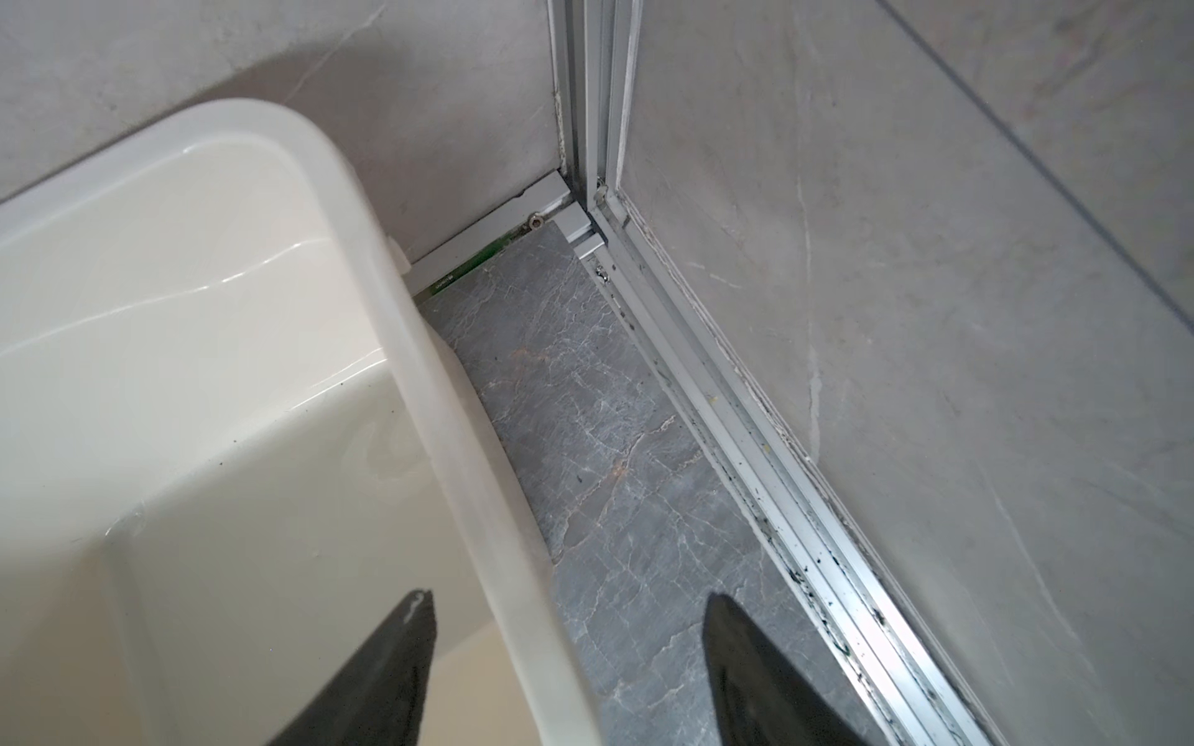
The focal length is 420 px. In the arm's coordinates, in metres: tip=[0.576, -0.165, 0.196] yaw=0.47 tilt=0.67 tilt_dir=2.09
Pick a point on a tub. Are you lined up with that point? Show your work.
Tub: at (255, 467)
Going straight down, the gripper lands at: (587, 520)
Gap right in the image ≈ -0.222 m
Gap up in the image ≈ 0.030 m
Image right, in the arm's axes = (cos(yaw), sin(yaw)) = (cos(0.47), sin(0.47)) = (0.892, 0.453)
Image up, in the arm's axes = (-sin(yaw), cos(yaw)) = (-0.453, 0.892)
Move = gap right × image right + gap up × image up = -0.222 × (0.892, 0.453) + 0.030 × (-0.453, 0.892) = (-0.212, -0.074) m
Goal = tip + move = (0.576, -0.165) + (-0.212, -0.074) = (0.364, -0.239) m
Length of the move = √((-0.212)² + (-0.074)²) = 0.225 m
Lined up (within 0.02 m)? 0.225 ≥ 0.02, so no
